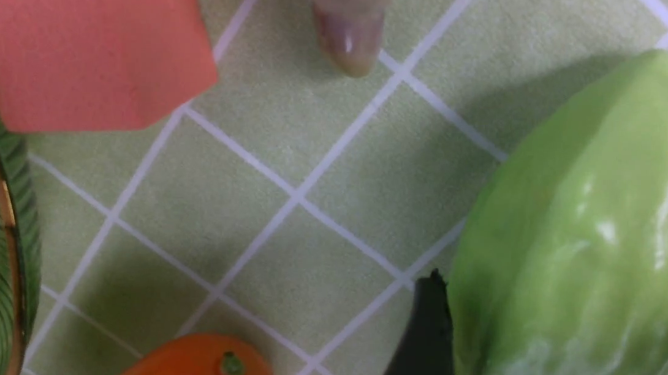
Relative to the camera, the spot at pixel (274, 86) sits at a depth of 14.9 centimeters.
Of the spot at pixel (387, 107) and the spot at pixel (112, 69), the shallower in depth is the spot at pixel (112, 69).
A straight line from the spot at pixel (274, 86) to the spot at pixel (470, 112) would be 5.2 centimeters long.
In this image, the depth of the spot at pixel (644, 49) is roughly 12.1 centimeters.
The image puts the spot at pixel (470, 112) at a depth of 13.8 centimeters.
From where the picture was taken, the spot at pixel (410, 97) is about 14.0 centimeters away.
